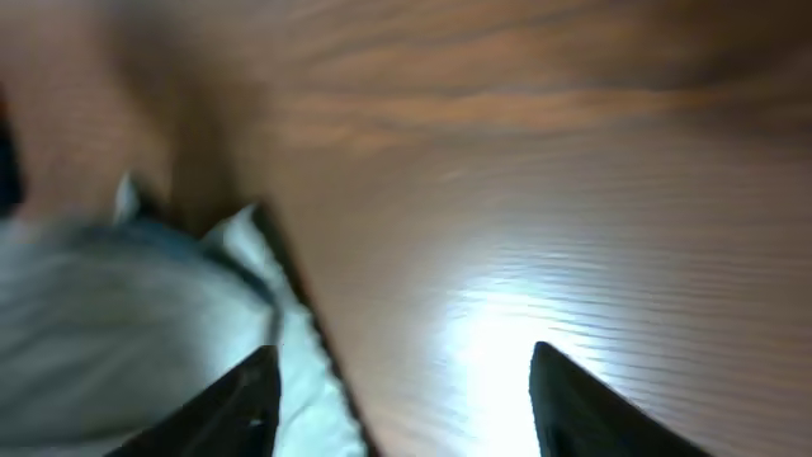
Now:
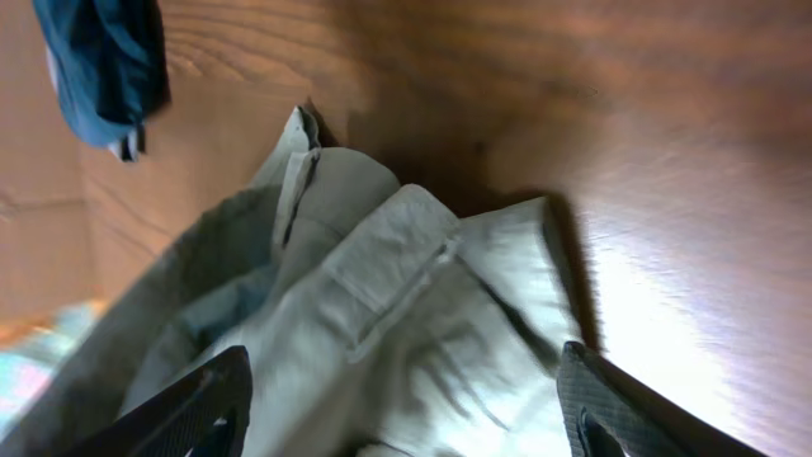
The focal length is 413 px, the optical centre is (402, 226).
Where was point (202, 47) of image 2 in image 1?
[54, 142]
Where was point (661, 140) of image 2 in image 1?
[298, 151]
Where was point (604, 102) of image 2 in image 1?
[273, 136]
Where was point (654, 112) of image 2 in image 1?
[292, 137]
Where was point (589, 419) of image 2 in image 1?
on the gripper
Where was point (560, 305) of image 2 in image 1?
[277, 257]
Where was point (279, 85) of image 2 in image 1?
[113, 160]
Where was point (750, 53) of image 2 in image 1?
[315, 102]
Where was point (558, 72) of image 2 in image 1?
[252, 124]
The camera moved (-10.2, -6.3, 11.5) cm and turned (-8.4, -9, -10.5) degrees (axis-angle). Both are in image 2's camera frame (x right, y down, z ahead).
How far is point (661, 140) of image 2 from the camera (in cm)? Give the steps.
Same point in image 1: (298, 151)
Lens distortion: small
With the camera's turn undone = (298, 151) rotated by (8.4, 9, 10.5) degrees = (383, 77)
Parallax in x = 383 - 661 = -278 px
Pixels from centre = 383 - 402 = -19 px
Depth = (focal length * move right - pixels from centre * move ahead) / parallax = (413 * (-10.2) - (-19) * 11.5) / (-278) = (-4212.6 - (-218.5)) / (-278) = -3994.1 / (-278) = 14.4 cm
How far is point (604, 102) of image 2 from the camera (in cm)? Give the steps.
Same point in image 1: (273, 136)
Lens distortion: small
With the camera's turn undone = (273, 136) rotated by (8.4, 9, 10.5) degrees = (361, 58)
Parallax in x = 361 - 604 = -243 px
Pixels from centre = 361 - 402 = -41 px
Depth = (focal length * move right - pixels from centre * move ahead) / parallax = (413 * (-10.2) - (-41) * 11.5) / (-243) = (-4212.6 - (-471.5)) / (-243) = -3741.1 / (-243) = 15.4 cm
